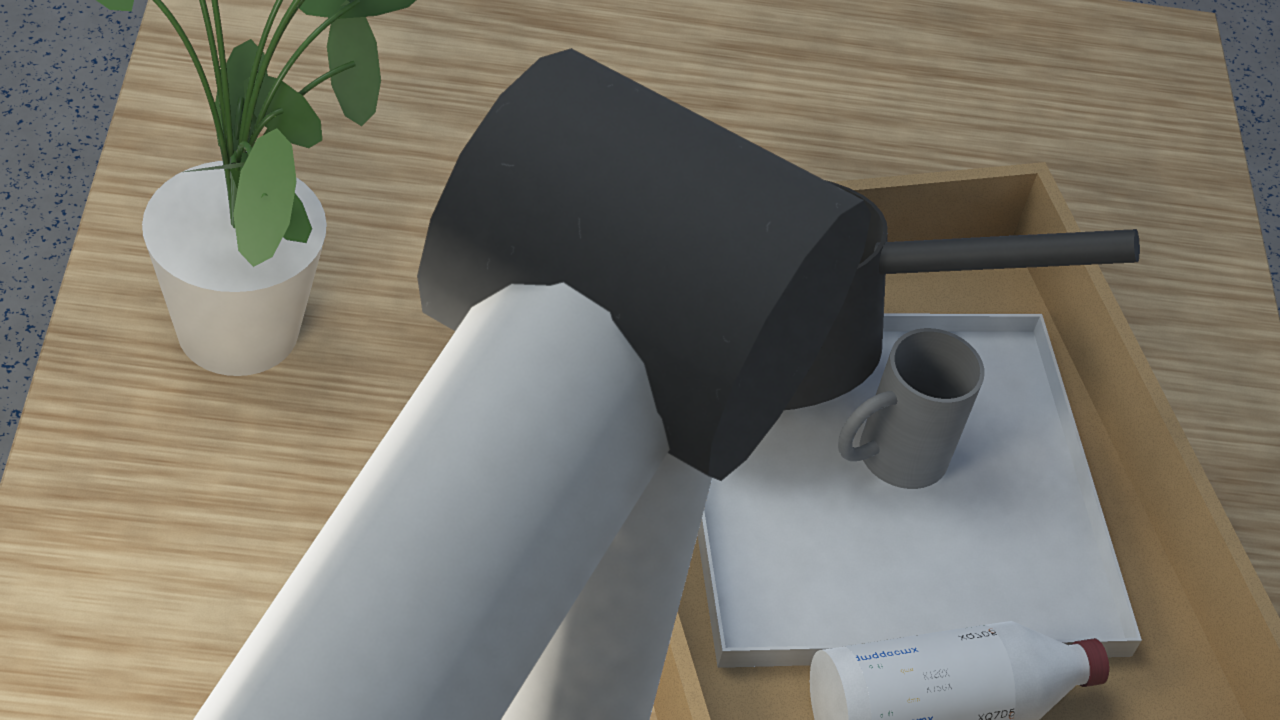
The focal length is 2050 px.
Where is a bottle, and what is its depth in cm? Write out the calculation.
Pixel: (954, 675)
Endpoints: (810, 670), (1108, 670)
Size in the image = 1108 − 810 = 298 px
Physical size ≈ 19.4 cm
Distance from the camera = focal length × physical size ÷ size in the image = 2050 × 19.4 ÷ 298 = 133.5 cm
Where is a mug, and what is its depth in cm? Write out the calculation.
Pixel: (911, 420)
Endpoints: (878, 476), (959, 337)
Size in the image = √((959 − 878)² + (476 − 337)²) = 161 px
Physical size ≈ 11.4 cm
Distance from the camera = focal length × physical size ÷ size in the image = 2050 × 11.4 ÷ 161 = 145.2 cm
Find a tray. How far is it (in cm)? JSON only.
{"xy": [919, 551], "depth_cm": 141.0}
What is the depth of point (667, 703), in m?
1.28
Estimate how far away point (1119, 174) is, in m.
1.69
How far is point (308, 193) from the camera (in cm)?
140.8
